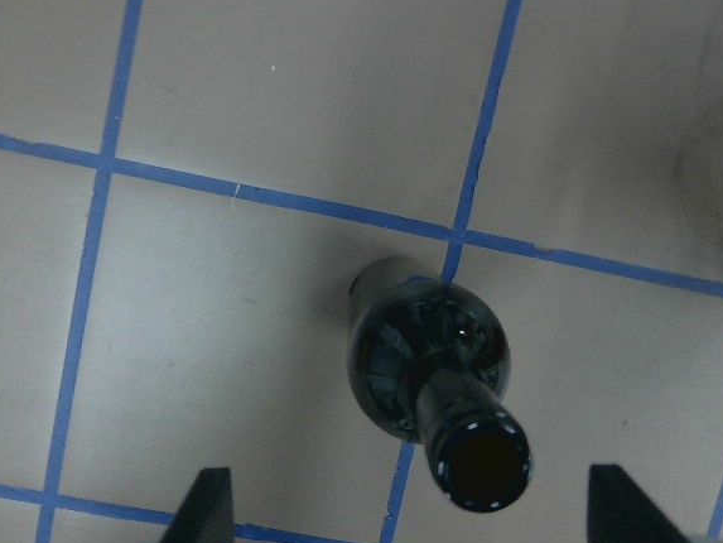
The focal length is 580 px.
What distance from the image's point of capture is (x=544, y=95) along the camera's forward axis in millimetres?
394

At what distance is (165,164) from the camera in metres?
0.388

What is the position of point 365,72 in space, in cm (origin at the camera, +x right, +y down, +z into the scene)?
(0.2, -13.2, 38.6)

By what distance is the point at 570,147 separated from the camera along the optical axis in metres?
0.399

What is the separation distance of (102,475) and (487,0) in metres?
0.419

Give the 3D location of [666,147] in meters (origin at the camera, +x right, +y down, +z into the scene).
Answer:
(0.211, -0.086, 0.402)

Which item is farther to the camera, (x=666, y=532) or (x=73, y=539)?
(x=73, y=539)

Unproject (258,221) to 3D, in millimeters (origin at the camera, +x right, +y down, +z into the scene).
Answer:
(-70, -34, 395)

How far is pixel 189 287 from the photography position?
0.399 metres

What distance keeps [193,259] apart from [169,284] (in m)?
0.024

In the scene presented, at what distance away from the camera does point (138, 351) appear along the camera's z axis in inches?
15.84

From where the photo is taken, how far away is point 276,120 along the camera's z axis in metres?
0.388

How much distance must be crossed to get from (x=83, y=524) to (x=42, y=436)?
71 millimetres

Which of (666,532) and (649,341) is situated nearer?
(666,532)

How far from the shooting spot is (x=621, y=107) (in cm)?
39.7

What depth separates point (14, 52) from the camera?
375 millimetres

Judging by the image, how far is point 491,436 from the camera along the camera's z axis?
6.32 inches

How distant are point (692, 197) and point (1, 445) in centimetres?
51.2

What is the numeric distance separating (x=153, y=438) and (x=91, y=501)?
0.211 feet

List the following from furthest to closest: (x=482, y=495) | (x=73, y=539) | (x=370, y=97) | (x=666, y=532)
1. (x=73, y=539)
2. (x=370, y=97)
3. (x=482, y=495)
4. (x=666, y=532)

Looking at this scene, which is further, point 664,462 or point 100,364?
point 664,462

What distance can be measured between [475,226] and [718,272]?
0.180 meters

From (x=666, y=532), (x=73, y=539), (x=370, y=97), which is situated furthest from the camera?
(x=73, y=539)
